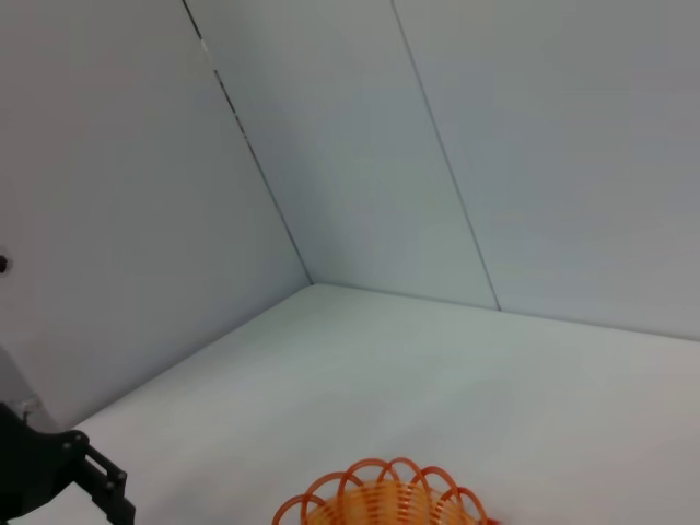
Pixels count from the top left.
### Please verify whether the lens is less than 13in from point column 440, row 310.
no

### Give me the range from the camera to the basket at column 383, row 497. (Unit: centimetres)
43

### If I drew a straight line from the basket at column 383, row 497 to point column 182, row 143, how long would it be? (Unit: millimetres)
619

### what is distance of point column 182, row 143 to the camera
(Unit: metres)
0.90

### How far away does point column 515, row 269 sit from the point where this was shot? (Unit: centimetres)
63

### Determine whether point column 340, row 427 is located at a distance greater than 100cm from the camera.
no

